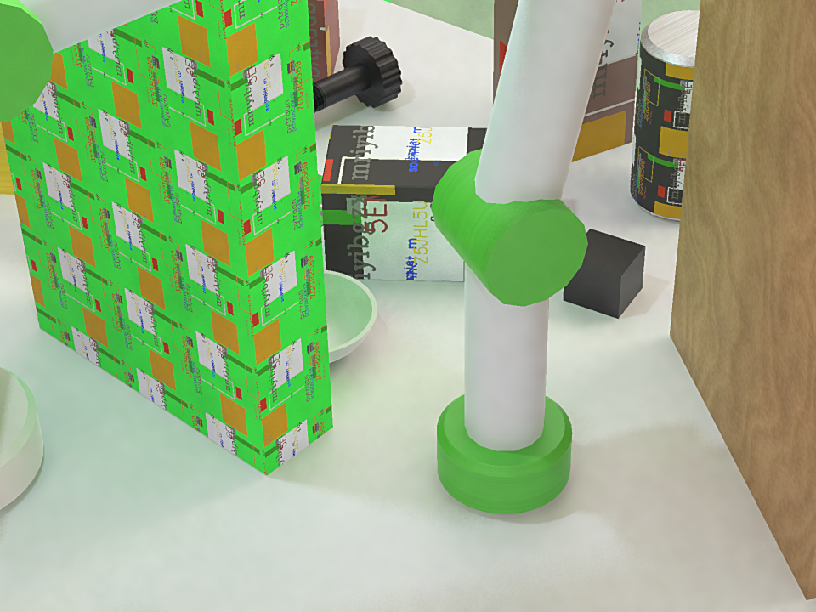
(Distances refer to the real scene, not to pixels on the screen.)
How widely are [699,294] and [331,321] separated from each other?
8.77 inches

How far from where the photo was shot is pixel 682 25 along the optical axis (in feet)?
3.647

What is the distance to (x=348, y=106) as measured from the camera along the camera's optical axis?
4.181 ft

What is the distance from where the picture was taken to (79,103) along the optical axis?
0.924 m

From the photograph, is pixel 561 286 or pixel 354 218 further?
pixel 354 218

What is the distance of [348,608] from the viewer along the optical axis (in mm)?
902

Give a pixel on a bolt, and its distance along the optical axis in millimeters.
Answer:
(361, 76), 1249 millimeters

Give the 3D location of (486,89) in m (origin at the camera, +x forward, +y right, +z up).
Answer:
(1.289, 0.057, 0.156)

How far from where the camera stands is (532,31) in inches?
31.63

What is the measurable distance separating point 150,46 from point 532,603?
334mm

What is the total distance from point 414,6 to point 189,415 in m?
0.843

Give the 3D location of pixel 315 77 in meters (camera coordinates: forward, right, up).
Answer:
(1.281, -0.066, 0.163)

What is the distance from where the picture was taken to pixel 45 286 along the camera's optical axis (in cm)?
105.1

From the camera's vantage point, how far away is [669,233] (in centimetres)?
114.8

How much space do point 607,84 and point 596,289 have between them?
0.179m

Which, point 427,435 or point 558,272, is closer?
point 558,272

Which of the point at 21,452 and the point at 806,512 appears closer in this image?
the point at 806,512

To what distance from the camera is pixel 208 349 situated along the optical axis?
3.133 feet
